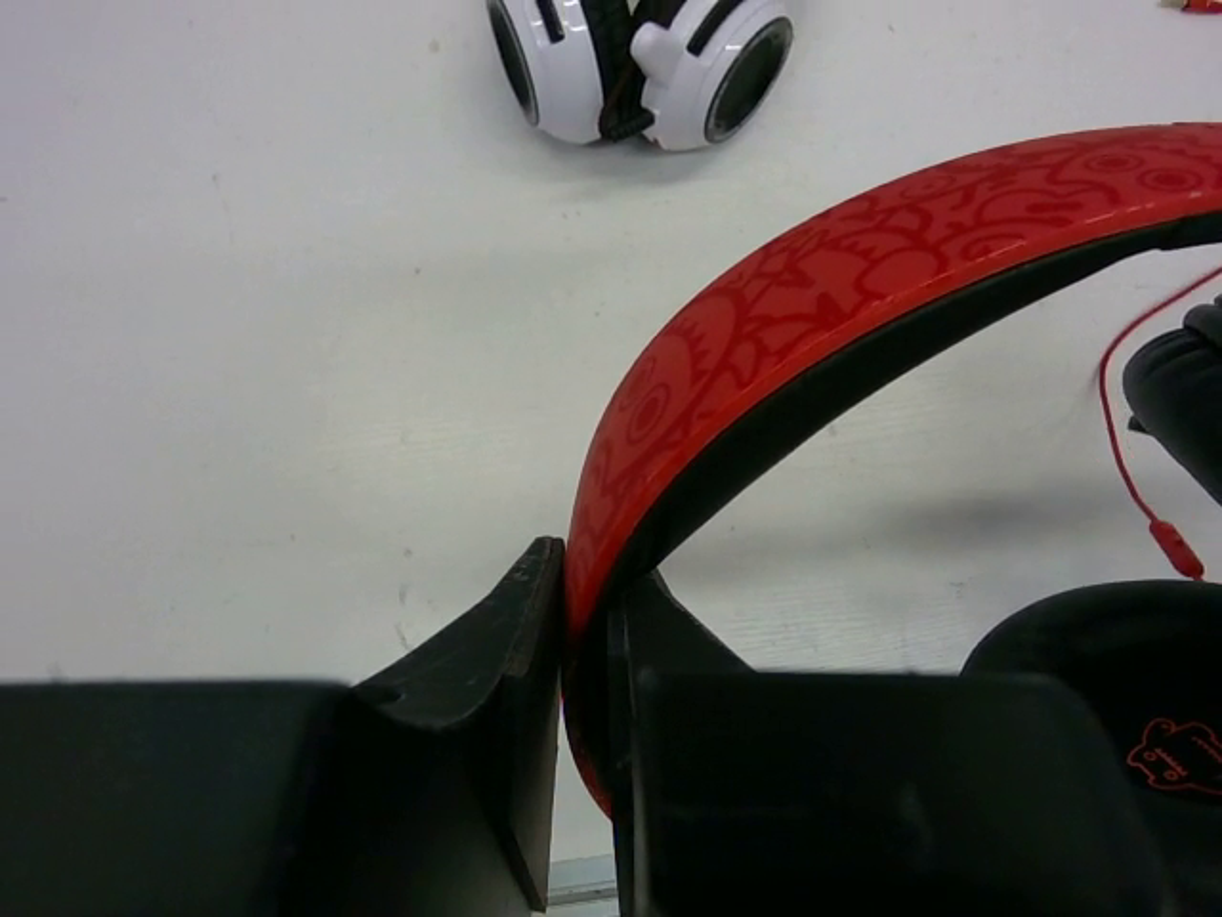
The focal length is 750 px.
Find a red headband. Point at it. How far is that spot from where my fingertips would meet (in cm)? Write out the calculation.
Where the fingertips would meet: at (586, 550), depth ≈ 14.9 cm
Red headband: at (1007, 224), depth ≈ 8.1 cm
Forward = object depth - fingertip depth = 8.1 - 14.9 = -6.8 cm
Right of the fingertips ≈ 4.9 cm
Down from the fingertips ≈ -4.3 cm
Distance = sqrt(forward^2 + right^2 + down^2) = sqrt((-6.8)^2 + 4.9^2 + (-4.3)^2) = 9.4 cm
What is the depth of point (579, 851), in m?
0.391
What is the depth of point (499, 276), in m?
0.411
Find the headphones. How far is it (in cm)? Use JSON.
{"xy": [673, 75], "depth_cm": 34.1}
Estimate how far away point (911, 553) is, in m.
0.409
